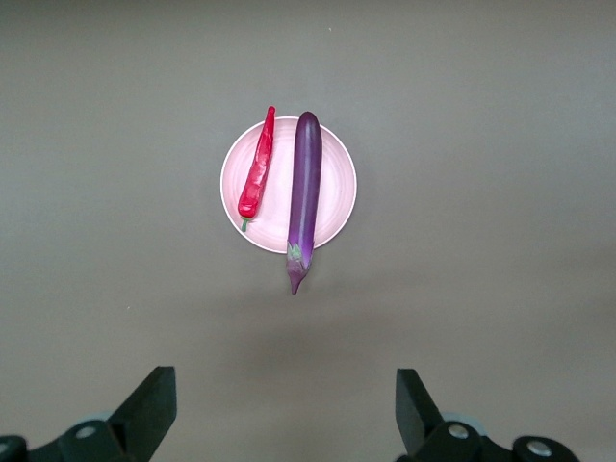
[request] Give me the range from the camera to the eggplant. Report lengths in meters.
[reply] 0.50 m
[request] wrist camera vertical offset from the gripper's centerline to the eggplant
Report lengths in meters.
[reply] 0.10 m up
